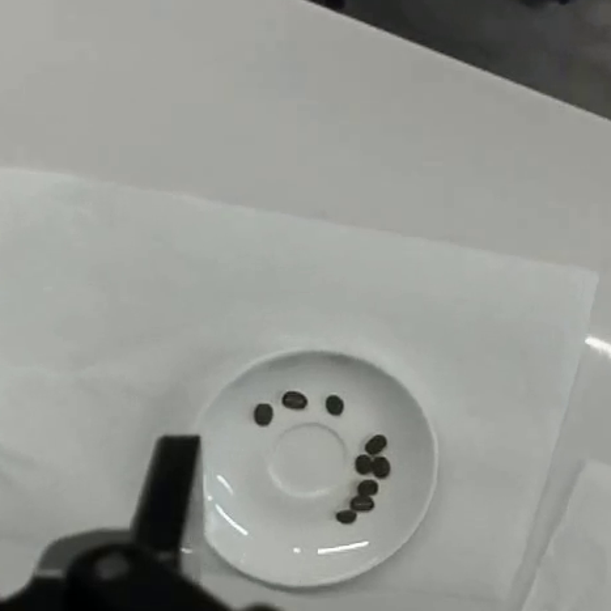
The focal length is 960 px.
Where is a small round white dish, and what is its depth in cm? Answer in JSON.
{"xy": [319, 444], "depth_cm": 44.9}
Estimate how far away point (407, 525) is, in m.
0.457
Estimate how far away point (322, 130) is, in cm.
41.7
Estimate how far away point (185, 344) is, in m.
0.436
